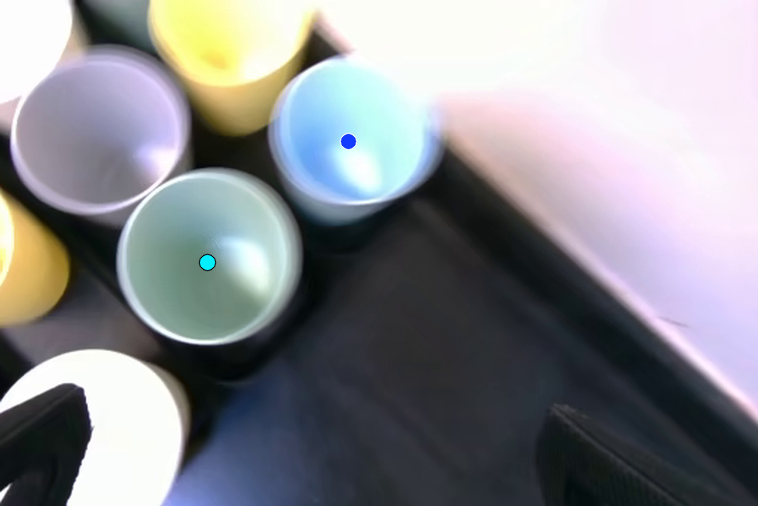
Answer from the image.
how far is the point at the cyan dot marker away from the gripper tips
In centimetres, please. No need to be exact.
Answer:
17
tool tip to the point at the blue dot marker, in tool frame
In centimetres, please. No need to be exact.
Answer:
right 2, up 1 and forward 18
